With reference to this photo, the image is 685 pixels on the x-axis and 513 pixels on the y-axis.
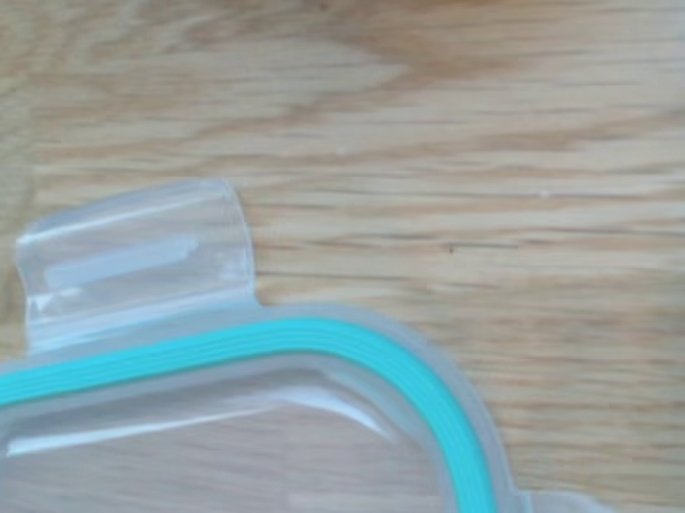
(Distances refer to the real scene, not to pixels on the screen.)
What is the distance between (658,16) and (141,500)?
13.3 cm

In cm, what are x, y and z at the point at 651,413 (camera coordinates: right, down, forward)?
(5.3, 2.7, 14.7)

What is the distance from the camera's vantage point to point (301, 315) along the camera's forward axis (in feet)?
0.54

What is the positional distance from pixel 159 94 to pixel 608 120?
86 mm

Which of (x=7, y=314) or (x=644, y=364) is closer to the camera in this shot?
(x=644, y=364)

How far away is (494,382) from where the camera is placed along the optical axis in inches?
6.05

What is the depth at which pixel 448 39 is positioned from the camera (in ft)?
0.51

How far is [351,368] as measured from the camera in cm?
16.1

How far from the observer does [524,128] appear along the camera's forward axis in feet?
0.50

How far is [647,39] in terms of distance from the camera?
14.7 cm

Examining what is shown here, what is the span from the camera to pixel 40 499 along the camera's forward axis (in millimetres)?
179

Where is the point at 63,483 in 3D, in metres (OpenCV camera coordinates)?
(-0.057, 0.047, 0.177)

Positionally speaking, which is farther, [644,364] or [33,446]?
[33,446]

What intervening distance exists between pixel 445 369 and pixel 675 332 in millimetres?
40

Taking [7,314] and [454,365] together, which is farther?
[7,314]

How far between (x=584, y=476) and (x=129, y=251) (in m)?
0.10

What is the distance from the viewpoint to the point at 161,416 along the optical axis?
0.17 m

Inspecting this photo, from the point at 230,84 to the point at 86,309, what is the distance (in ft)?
0.18

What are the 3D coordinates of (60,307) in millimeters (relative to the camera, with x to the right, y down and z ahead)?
(-58, 10, 177)

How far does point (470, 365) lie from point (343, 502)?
0.04 m

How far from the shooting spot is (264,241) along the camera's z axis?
0.17 meters
